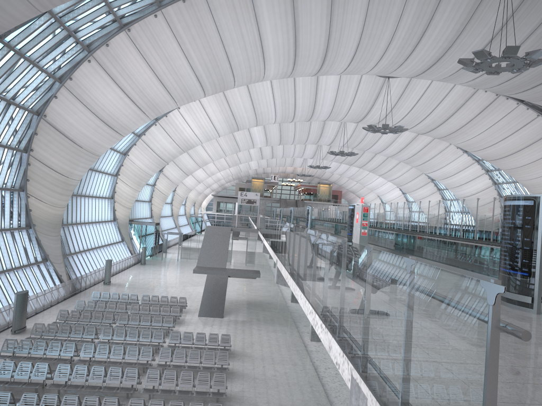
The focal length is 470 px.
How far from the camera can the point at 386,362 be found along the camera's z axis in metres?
3.23

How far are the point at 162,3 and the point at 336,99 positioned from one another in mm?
25044

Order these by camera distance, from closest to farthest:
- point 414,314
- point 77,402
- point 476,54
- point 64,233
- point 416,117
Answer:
point 414,314 < point 77,402 < point 476,54 < point 64,233 < point 416,117

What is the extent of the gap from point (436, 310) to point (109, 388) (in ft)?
47.4

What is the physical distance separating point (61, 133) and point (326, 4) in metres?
16.8

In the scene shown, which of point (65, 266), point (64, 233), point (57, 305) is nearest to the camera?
point (57, 305)

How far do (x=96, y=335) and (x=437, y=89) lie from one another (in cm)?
3659

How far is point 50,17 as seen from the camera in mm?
19881

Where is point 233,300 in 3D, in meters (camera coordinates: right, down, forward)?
(-2.62, 6.72, 32.46)

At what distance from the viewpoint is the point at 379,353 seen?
338 centimetres

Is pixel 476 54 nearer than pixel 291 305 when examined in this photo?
Yes

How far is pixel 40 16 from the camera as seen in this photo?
1980 cm

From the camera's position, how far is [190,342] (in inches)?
781

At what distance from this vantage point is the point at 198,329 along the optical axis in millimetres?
23959

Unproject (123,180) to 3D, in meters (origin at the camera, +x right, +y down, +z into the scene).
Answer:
(-14.53, -2.26, 46.09)

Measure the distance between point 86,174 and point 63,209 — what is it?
6.70 metres

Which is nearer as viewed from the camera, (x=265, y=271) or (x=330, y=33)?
(x=330, y=33)

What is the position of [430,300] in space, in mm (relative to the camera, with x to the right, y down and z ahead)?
(871, 533, 2562)

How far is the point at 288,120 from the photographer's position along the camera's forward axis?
50.6 m

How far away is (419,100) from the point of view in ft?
148

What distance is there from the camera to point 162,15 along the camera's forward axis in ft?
79.5

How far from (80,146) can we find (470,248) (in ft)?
79.8

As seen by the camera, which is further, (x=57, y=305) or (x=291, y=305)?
(x=291, y=305)
